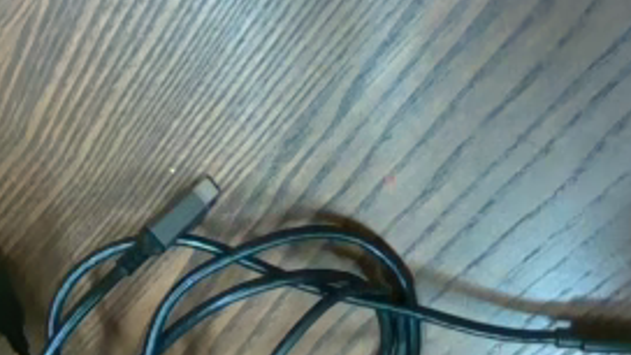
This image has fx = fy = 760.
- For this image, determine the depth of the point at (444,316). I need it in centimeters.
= 26.0
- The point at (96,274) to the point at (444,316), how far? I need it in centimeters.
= 12.9
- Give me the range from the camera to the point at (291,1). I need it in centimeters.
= 23.2
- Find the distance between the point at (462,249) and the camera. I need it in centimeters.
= 25.4
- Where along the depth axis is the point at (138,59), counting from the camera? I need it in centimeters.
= 24.6
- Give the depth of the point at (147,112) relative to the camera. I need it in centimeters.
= 25.2
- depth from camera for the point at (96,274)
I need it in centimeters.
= 27.9
